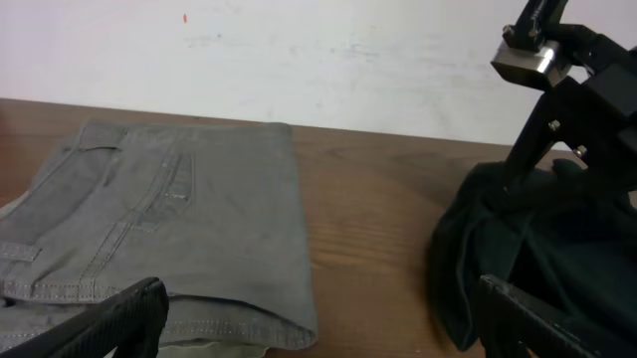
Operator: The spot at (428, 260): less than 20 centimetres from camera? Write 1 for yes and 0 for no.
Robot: 0
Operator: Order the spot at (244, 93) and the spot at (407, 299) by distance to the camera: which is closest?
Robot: spot at (407, 299)
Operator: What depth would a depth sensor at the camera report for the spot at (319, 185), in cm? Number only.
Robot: 44.2
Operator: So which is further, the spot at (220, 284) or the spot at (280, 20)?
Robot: spot at (280, 20)
